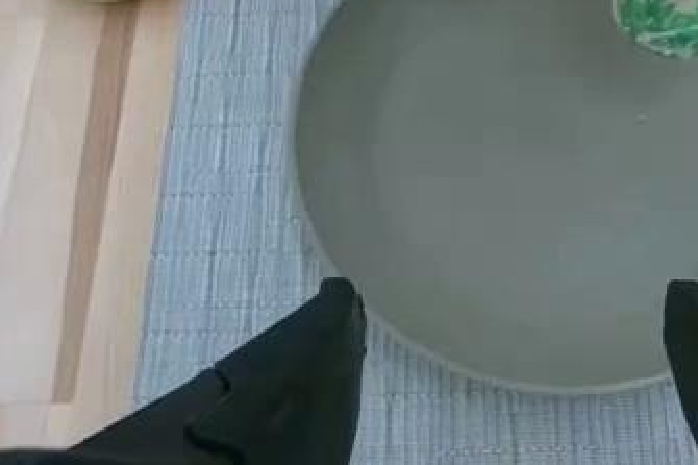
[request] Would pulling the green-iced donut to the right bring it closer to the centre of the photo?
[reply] no
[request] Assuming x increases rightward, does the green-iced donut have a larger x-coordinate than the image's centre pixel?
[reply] yes
